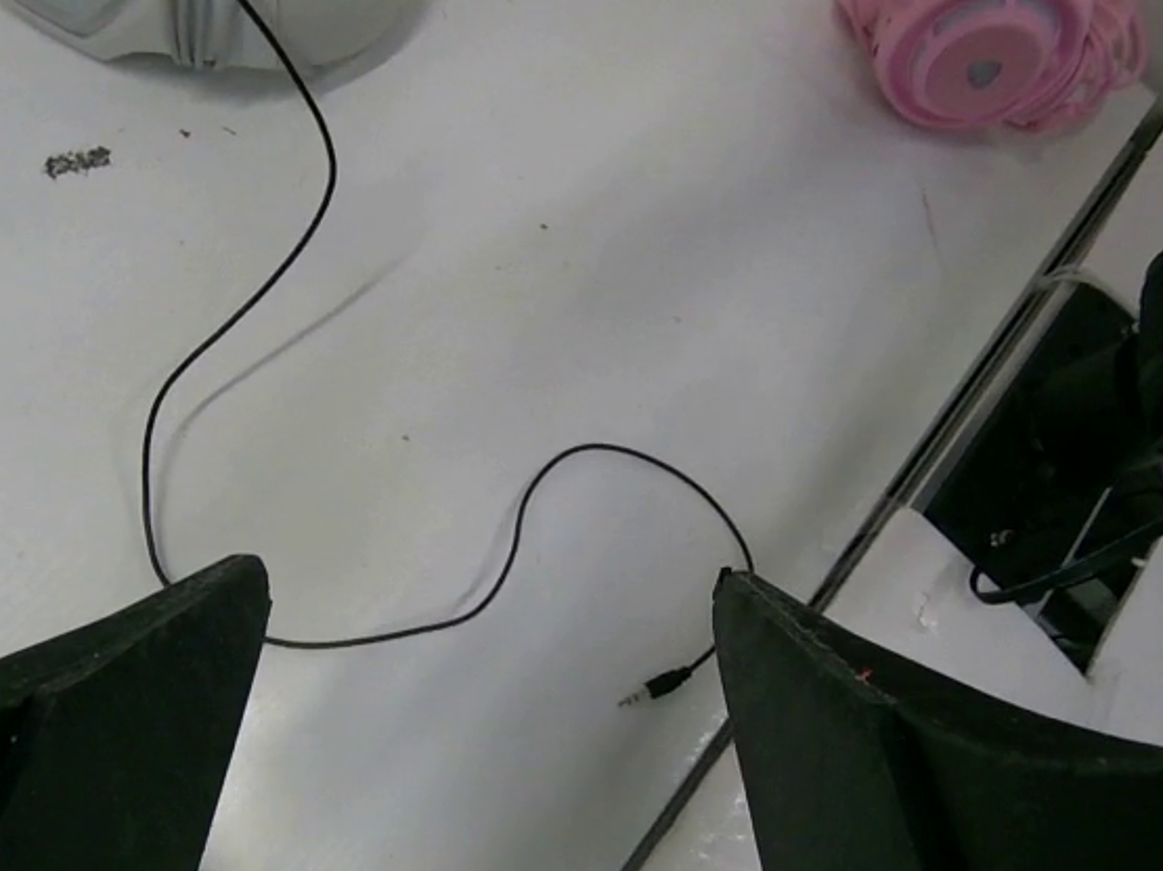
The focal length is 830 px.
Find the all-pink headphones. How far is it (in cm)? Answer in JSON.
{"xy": [1029, 55], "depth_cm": 42.4}
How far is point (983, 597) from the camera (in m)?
0.400
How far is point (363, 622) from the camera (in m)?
0.341
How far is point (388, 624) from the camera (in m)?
0.343
